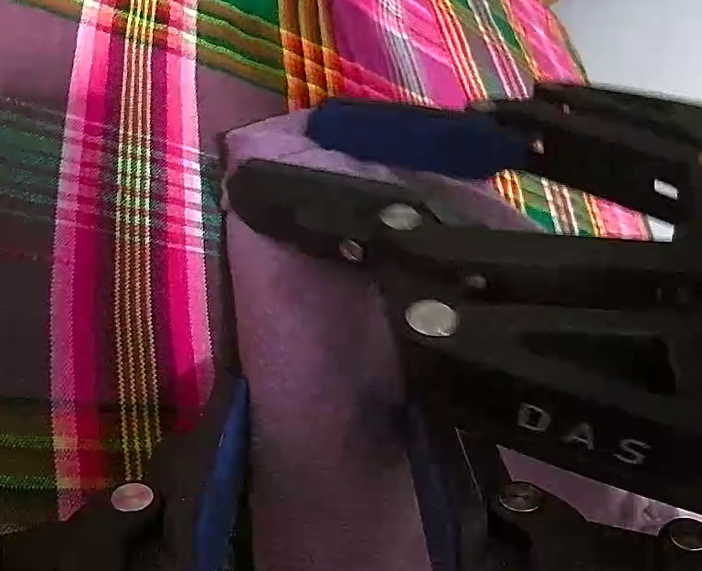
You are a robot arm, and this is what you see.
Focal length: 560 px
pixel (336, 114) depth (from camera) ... 14.1 centimeters
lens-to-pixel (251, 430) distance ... 11.6 centimeters
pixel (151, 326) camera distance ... 12.2 centimeters
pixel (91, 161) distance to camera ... 12.3 centimeters
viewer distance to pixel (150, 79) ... 14.4 centimeters
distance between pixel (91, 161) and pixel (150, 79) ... 3.6 centimeters
